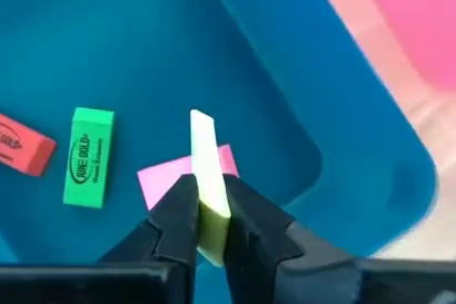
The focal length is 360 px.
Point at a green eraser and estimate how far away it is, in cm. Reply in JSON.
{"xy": [88, 156], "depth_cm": 18.2}
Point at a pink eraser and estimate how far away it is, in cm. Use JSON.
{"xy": [159, 177], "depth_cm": 18.4}
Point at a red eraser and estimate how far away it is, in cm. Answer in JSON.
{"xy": [0, 136], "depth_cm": 17.9}
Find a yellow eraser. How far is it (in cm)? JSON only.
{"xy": [204, 159], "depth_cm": 10.7}
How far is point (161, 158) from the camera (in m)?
0.19
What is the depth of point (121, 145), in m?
0.19
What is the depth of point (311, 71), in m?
0.17
